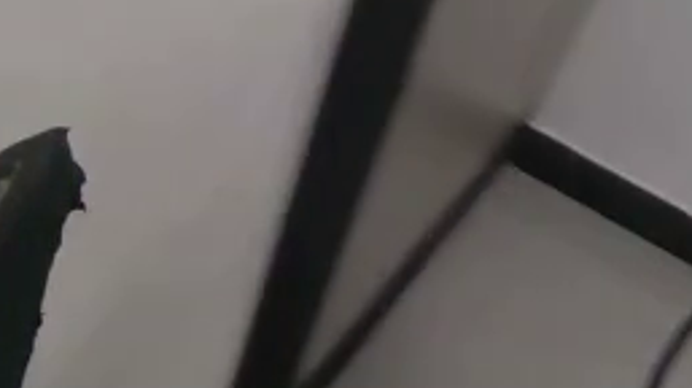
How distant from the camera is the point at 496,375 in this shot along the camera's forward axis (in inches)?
40.38

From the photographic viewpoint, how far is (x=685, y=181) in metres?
1.163

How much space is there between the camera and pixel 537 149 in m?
1.224

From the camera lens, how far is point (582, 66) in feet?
3.740

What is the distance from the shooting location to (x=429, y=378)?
99.0cm

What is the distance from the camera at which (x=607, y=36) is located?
1.106 m

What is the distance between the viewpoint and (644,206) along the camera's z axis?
3.956 ft

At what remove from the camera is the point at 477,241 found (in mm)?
1165

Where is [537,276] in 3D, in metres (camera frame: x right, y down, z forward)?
(0.250, 0.107, 1.161)

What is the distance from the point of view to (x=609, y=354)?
1110 mm
